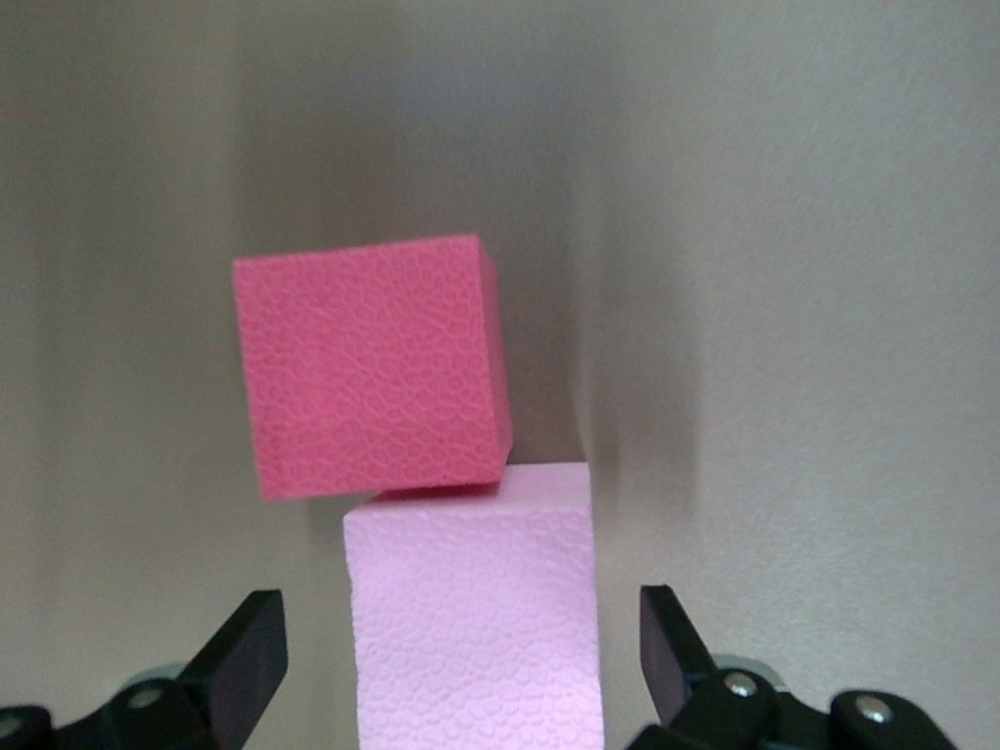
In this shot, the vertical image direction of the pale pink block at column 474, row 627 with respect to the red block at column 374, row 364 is down.
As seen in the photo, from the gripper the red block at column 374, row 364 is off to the left.
